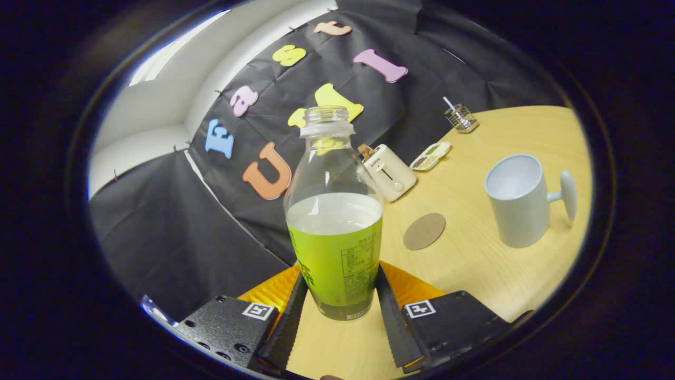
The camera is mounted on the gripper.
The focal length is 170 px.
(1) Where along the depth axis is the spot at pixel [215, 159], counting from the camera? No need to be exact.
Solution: 89 centimeters, roughly.
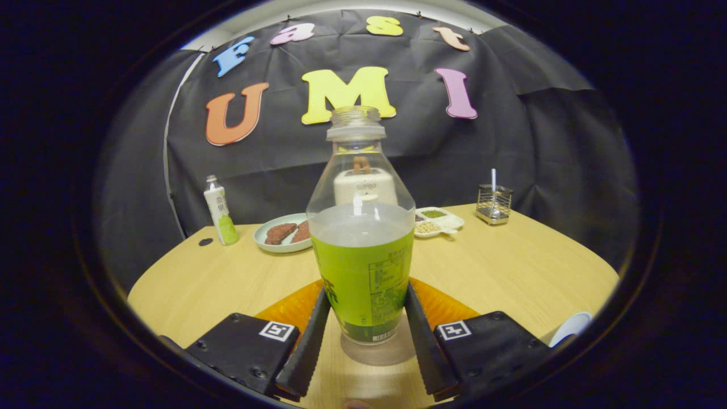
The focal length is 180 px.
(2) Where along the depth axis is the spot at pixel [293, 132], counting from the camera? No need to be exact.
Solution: 51 centimeters, roughly.
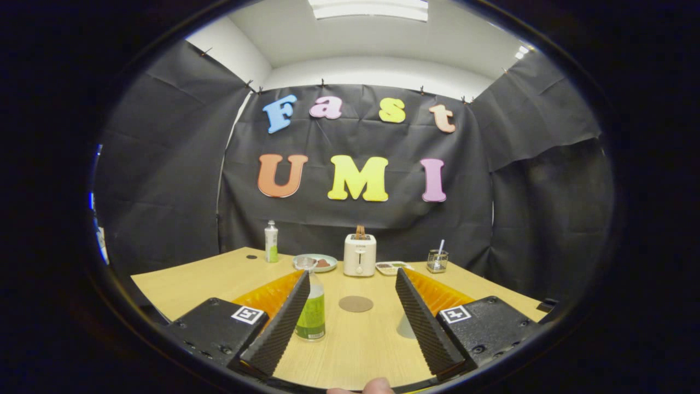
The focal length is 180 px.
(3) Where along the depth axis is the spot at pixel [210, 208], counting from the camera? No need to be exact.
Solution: 77 centimeters, roughly.
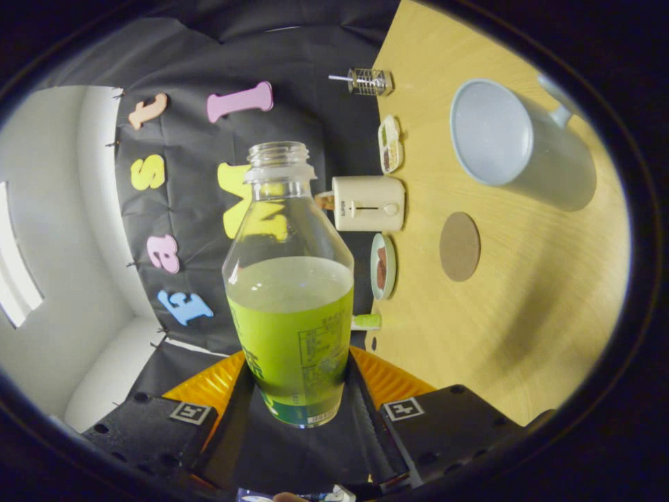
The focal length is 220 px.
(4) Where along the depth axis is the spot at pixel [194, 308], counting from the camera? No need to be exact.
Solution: 99 centimeters, roughly.
